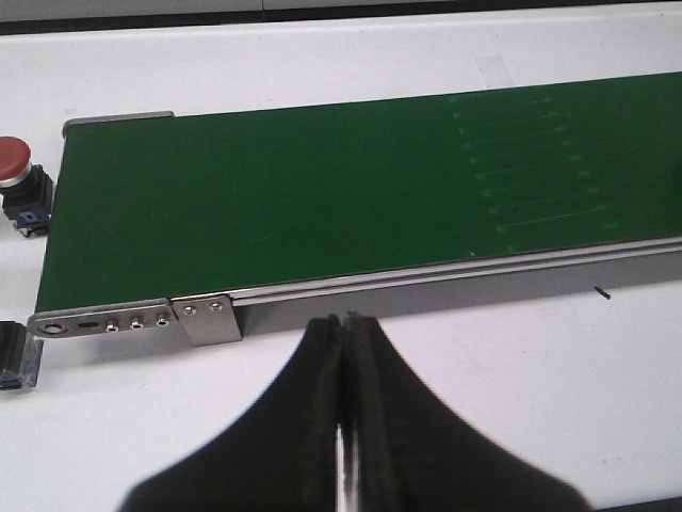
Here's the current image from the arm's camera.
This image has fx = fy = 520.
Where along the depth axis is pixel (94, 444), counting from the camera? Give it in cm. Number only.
33.1
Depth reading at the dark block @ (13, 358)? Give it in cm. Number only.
32.6
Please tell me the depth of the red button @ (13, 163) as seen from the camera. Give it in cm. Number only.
35.5
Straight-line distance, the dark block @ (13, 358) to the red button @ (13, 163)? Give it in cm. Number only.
12.9
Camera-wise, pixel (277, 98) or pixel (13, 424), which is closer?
pixel (13, 424)
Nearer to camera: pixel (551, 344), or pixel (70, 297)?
pixel (70, 297)
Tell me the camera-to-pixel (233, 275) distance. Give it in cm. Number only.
32.0
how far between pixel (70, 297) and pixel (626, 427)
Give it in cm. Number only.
36.0
